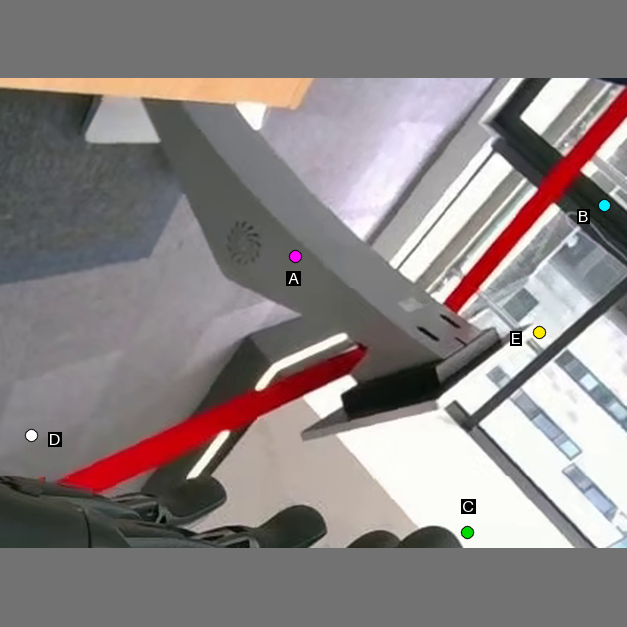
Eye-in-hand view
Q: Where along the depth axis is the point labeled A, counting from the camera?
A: approx. 4.6 ft
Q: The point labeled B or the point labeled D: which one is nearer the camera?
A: the point labeled D
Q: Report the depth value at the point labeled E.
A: approx. 14.6 ft
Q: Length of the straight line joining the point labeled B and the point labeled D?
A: approx. 11.0 ft
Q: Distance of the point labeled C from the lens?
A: approx. 12.1 ft
